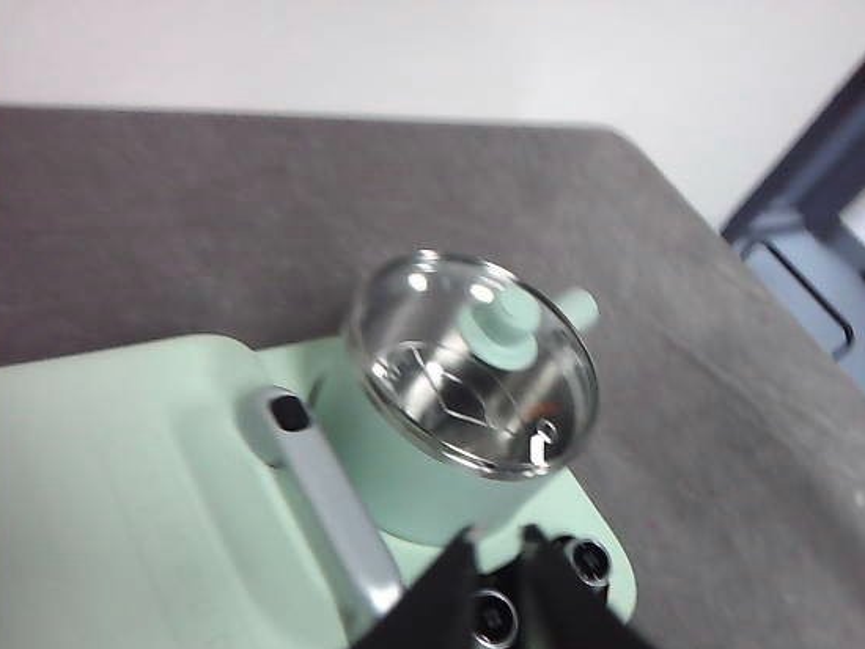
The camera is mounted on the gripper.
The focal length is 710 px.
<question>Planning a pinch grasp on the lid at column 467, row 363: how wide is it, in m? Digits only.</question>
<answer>0.154</answer>
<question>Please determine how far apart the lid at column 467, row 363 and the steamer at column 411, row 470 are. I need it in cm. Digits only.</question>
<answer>6.8</answer>
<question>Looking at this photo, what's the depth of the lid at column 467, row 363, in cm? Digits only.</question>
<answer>39.6</answer>
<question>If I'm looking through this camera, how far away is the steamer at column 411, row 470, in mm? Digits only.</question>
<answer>371</answer>
